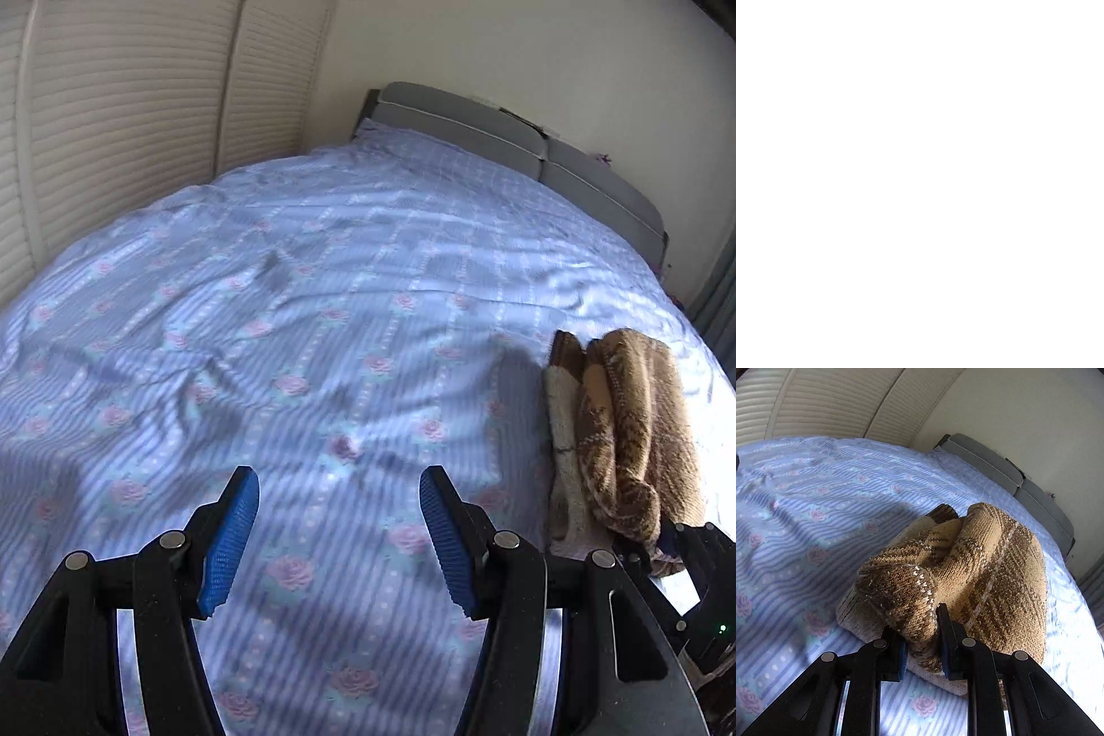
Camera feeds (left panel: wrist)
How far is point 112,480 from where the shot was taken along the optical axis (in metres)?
0.148

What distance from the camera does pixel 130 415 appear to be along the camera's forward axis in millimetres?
187

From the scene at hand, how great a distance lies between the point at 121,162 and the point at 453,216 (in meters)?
0.987

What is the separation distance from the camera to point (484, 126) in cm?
140.3

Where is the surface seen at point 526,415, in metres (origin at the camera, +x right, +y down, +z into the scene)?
(0.133, 0.038, 0.268)

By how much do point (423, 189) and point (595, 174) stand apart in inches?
57.24

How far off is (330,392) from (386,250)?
9.42 inches

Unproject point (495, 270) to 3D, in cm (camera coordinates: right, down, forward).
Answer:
(18.3, -13.9, 46.1)

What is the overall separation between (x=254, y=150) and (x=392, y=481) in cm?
181.3

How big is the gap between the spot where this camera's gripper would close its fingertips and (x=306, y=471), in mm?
70

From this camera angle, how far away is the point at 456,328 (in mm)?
323

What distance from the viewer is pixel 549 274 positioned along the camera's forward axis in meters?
0.527

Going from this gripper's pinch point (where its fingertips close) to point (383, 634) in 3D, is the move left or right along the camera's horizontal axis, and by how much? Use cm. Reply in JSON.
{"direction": "right", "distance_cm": 2.2}

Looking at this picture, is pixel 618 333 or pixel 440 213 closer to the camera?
pixel 618 333

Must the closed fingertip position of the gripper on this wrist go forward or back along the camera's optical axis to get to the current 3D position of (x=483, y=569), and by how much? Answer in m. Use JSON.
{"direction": "back", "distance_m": 0.059}

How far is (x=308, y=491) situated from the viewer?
0.182 metres

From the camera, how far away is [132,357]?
218 millimetres

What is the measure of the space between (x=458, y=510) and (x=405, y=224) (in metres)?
0.482

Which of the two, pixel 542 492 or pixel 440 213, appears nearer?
pixel 542 492

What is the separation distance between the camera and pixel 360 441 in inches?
8.38

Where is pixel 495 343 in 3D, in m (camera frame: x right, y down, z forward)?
(0.124, -0.025, 0.323)

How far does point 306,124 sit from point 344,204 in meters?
1.877

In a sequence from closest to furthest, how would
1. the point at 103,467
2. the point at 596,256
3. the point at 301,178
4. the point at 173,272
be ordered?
the point at 103,467, the point at 173,272, the point at 301,178, the point at 596,256

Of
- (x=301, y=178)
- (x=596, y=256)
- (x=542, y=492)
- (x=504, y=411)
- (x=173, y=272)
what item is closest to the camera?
(x=542, y=492)

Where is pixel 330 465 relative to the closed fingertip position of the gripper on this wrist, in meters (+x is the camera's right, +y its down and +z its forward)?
(-0.010, 0.016, 0.069)

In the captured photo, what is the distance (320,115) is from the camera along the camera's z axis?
1756 mm
